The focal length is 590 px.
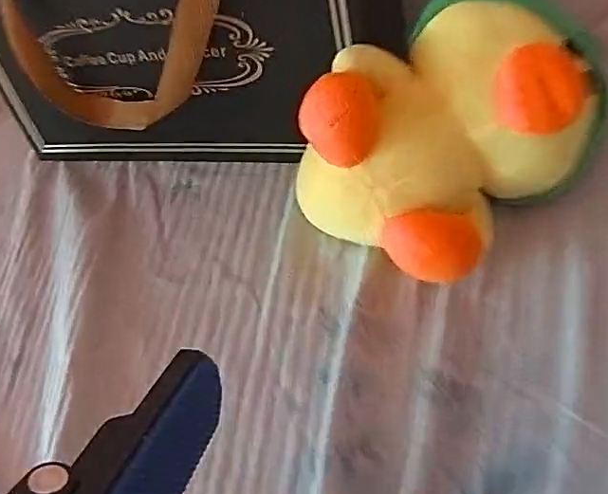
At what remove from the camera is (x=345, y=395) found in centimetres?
27.0

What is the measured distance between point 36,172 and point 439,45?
1.059 feet

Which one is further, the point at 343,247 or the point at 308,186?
the point at 343,247

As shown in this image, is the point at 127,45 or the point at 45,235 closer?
the point at 127,45

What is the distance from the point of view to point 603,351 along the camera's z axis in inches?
9.87

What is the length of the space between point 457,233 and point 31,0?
10.21 inches

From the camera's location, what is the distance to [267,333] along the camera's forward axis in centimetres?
30.1

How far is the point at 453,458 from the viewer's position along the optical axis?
0.241 m

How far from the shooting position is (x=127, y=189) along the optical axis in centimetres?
38.6

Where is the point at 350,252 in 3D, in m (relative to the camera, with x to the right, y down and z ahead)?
(0.025, 0.003, 0.317)

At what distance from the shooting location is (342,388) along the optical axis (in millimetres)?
273

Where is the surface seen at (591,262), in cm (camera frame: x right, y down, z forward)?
(15.0, 1.0, 28.0)

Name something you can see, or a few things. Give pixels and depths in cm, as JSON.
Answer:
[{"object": "black gift box", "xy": [172, 33], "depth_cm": 27.4}, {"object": "plush duck", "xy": [447, 128], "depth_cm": 25.6}]

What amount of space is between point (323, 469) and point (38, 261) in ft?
0.775

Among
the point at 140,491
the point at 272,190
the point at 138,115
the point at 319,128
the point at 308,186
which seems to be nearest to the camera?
the point at 140,491

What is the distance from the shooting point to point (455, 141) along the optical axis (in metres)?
0.257

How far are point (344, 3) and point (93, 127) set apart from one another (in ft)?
0.625

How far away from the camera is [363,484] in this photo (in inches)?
9.59
